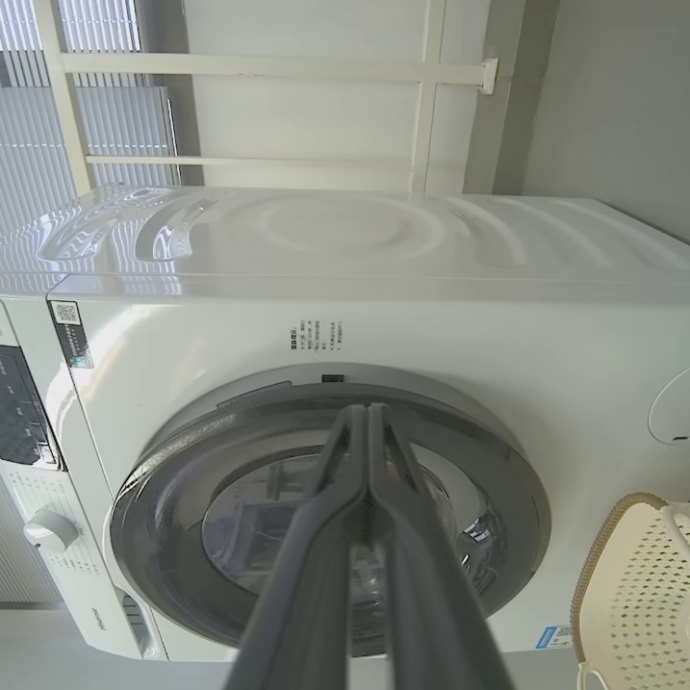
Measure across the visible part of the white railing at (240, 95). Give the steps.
Actual span ≈ 78.4 cm
Opposite edges: (53, 95), (435, 95)
Span in the image = 435 - 53 = 382 px
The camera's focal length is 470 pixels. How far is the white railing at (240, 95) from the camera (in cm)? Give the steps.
Distance from the camera = focal length × actual span / span in the image = 470 × 78.4 / 382 = 96.5 cm
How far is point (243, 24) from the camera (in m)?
0.96
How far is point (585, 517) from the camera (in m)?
0.53
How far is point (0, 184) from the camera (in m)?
1.05
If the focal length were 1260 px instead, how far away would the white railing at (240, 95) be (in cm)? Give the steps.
Distance from the camera = focal length × actual span / span in the image = 1260 × 78.4 / 382 = 258.6 cm
